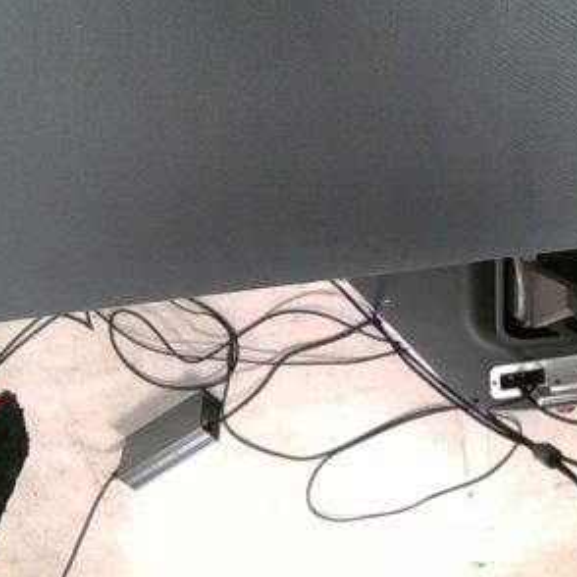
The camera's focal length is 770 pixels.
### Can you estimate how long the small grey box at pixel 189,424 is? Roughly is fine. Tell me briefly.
The longest visible dimension of the small grey box at pixel 189,424 is 22 cm.

